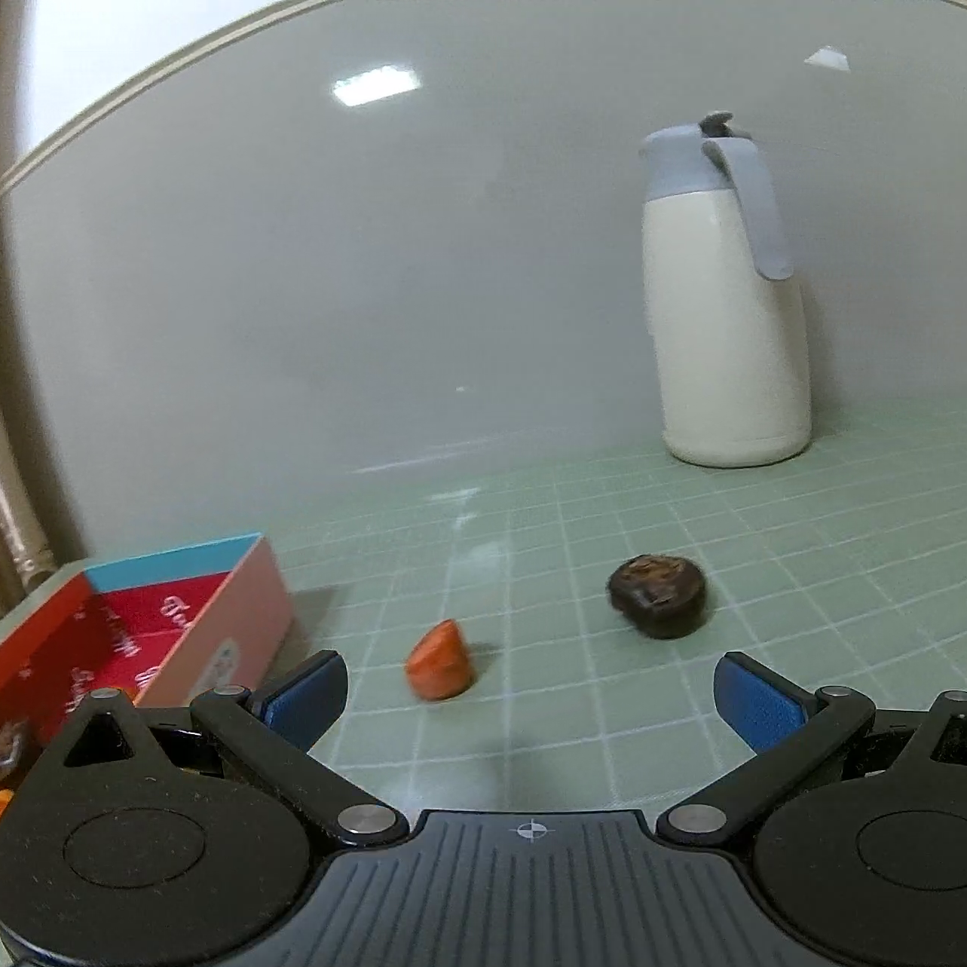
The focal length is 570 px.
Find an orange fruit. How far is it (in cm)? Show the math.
Pixel: (441, 662)
Opposite edges: (425, 634), (451, 698)
Size in the image = sqrt((451 - 425)^2 + (698 - 634)^2) = 69 px
Actual size ≈ 3.1 cm
Distance = focal length * actual size / size in the image = 570 * 3.1 / 69 = 25.6 cm
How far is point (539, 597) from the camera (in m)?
0.31
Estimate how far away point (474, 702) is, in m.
0.23
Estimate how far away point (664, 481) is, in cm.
42.5
